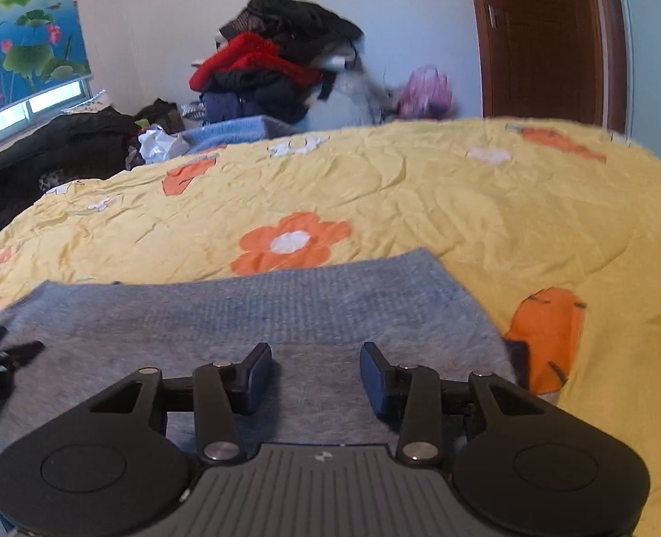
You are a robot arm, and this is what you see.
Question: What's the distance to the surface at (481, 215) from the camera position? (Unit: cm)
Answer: Around 25.4 centimetres.

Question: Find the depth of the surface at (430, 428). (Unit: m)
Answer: Around 0.064 metres.

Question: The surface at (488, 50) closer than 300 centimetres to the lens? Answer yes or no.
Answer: Yes.

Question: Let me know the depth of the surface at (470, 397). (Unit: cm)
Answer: Around 8.2 centimetres.

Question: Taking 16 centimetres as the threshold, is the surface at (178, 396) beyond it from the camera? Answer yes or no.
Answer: No.

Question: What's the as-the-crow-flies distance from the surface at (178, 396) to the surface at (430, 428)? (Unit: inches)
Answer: Around 2.7 inches.

